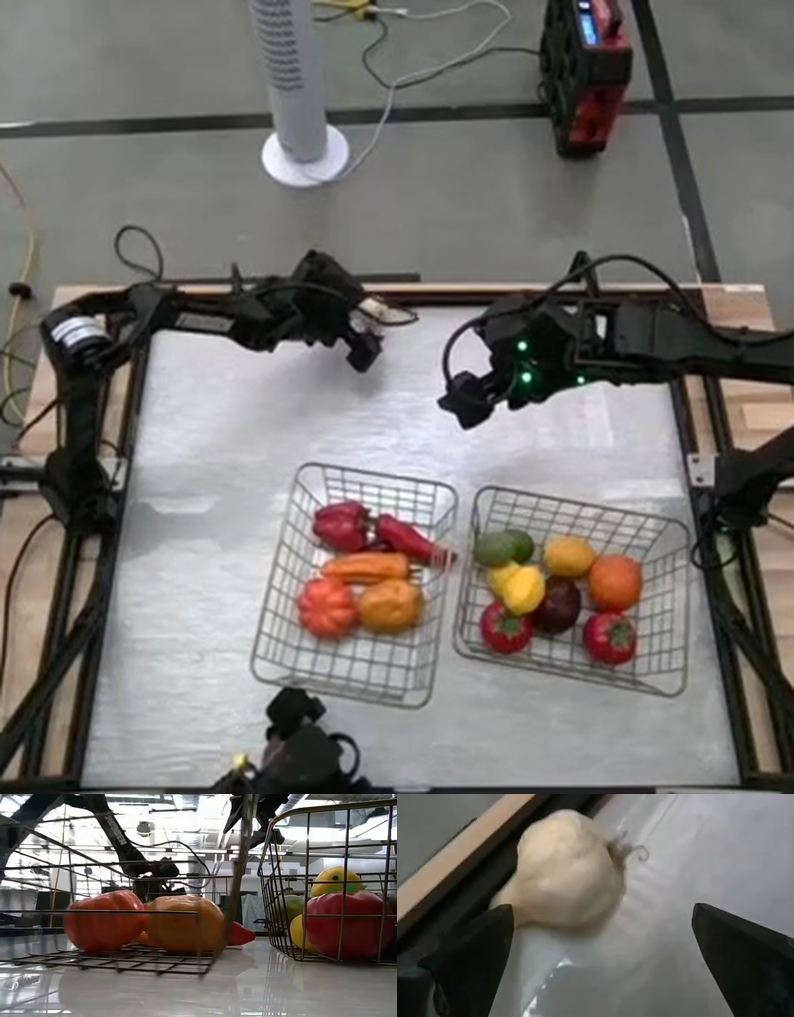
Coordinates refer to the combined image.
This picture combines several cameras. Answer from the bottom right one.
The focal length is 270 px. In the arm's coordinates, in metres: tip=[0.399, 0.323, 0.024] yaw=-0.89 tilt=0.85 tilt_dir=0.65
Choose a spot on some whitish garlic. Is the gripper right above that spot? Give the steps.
Whitish garlic: pixel (563, 872)
Going straight down, the gripper lands at: (603, 917)
Gap right in the picture ~ -0.016 m
Gap up in the picture ~ 0.005 m
Picture right, in the arm's axes = (cos(yaw), sin(yaw)) = (cos(-0.89), sin(-0.89)) = (0.629, -0.777)
Picture up, in the arm's axes = (-sin(yaw), cos(yaw)) = (0.777, 0.629)
Move = gap right * picture right + gap up * picture up = -0.016 * (0.629, -0.777) + 0.005 * (0.777, 0.629) = (-0.006, 0.016) m
Goal = tip + move = (0.399, 0.323) + (-0.006, 0.016) = (0.393, 0.339) m
Distance to move = sqrt((-0.006)**2 + 0.016**2) = 0.017 m
Lined up (within 0.02 m)? 0.017 < 0.02, so yes
